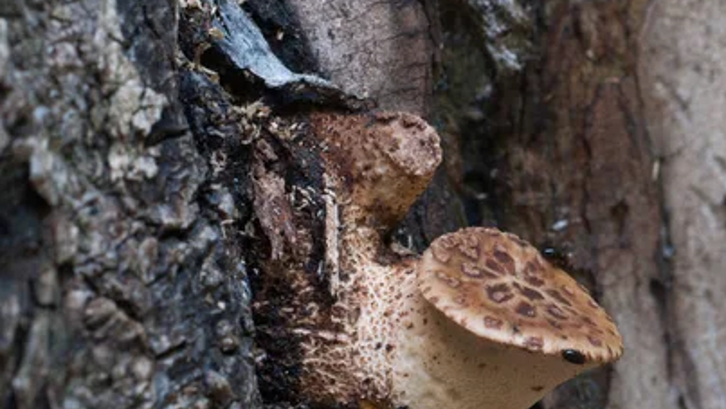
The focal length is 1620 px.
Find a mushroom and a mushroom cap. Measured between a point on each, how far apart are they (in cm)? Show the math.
Mushroom: pixel (406, 301), depth ≈ 36.5 cm
Mushroom cap: pixel (516, 298), depth ≈ 35.3 cm
Gap in the image plane ≈ 2.5 cm
Depth gap = 36.5 − 35.3 = 1.2 cm
Distance = √(gap in the image plane² + depth gap²) = √(2.5² + 1.2²) = 2.8 cm
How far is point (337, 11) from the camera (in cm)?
39.7
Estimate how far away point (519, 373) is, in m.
0.365
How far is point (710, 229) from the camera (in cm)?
47.4
